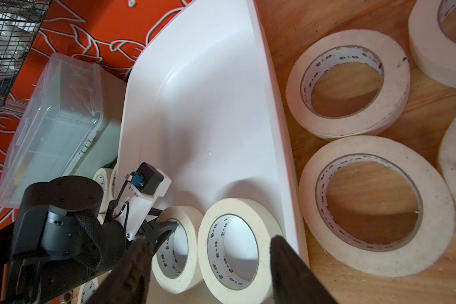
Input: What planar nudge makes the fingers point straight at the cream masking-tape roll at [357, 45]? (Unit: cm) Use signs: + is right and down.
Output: (16.1, -5.9)
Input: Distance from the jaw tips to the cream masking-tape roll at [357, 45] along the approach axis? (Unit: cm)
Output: 18.5
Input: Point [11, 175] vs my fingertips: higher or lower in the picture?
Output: higher
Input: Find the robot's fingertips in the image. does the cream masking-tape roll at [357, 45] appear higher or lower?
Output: higher
